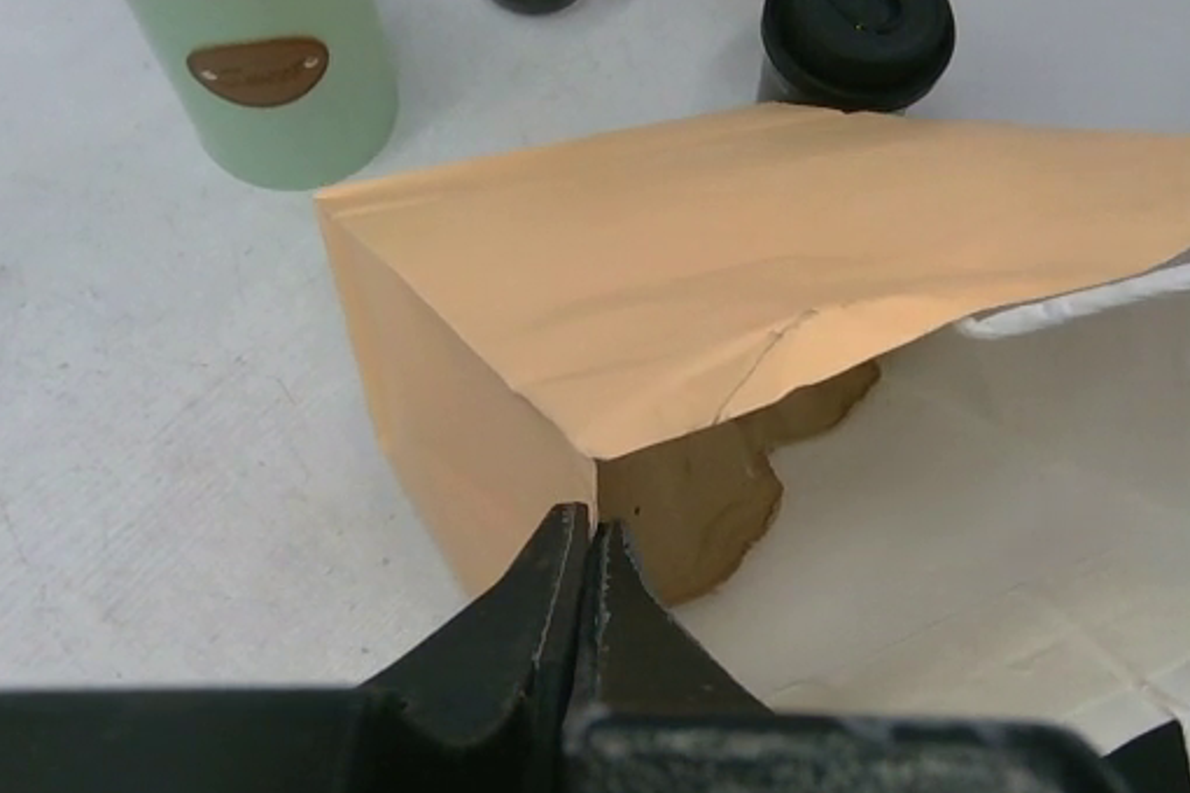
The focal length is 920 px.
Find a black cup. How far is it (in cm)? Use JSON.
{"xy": [855, 22], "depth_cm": 40.1}
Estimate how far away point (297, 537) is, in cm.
41.0
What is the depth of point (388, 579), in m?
0.407
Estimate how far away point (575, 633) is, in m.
0.094
